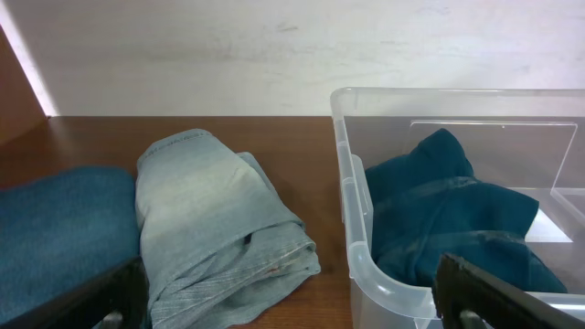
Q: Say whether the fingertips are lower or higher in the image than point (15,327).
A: In the image, the fingertips appear higher than point (15,327).
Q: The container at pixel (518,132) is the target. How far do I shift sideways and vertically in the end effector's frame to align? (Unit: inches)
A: The in-plane displacement from the gripper axis to the container at pixel (518,132) amounts to 10.8 inches right and 2.0 inches down.
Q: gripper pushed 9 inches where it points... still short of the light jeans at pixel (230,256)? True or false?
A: false
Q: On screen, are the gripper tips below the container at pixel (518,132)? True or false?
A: True.
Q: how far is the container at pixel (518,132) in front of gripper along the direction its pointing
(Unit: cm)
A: 26.8 centimeters forward.
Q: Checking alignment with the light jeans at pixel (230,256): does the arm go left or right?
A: Hmm, left.
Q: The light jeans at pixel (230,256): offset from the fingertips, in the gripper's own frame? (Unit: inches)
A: The gripper should go 2.1 inches left, 4.4 inches down and 4.9 inches forward.
